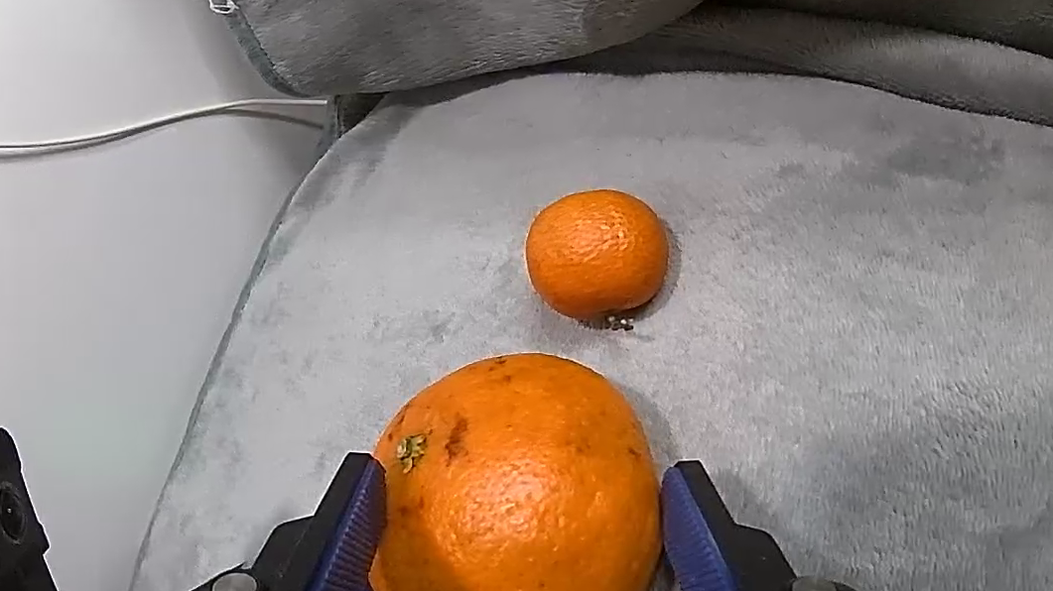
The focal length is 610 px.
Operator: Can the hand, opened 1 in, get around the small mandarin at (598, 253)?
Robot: no
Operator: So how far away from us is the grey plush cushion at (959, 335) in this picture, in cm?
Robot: I'd say 10.7 cm.
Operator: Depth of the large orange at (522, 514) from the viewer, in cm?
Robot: Roughly 10.4 cm.
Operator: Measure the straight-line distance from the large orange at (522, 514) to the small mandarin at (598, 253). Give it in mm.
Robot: They're about 68 mm apart.
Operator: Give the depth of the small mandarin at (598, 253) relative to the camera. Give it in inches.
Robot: Close to 5.8 in.
